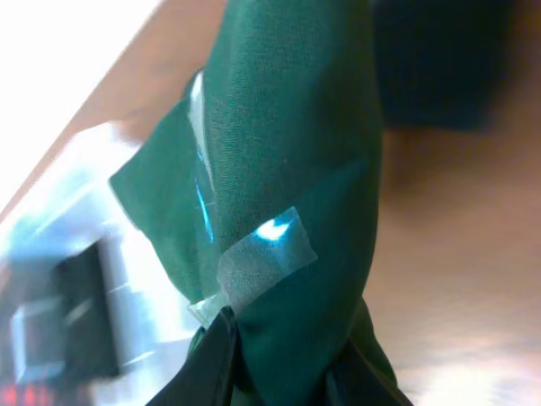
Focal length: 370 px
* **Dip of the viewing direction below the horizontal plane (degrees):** 50°
